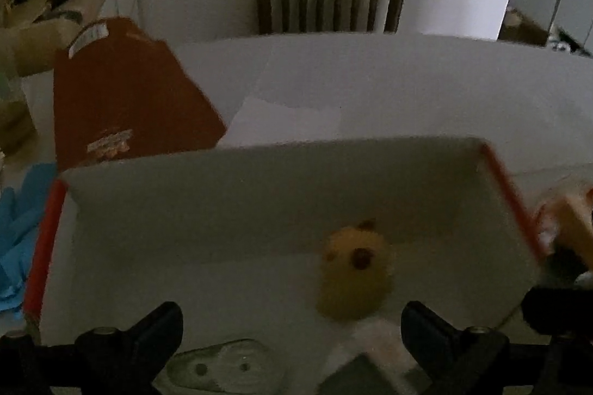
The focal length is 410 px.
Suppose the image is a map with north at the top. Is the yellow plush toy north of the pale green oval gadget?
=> Yes
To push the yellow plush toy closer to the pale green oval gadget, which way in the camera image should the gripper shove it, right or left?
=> Left
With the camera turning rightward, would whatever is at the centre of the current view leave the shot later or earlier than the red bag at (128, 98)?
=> Later
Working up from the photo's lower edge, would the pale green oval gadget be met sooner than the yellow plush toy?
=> Yes
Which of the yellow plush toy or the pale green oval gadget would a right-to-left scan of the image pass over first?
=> The yellow plush toy
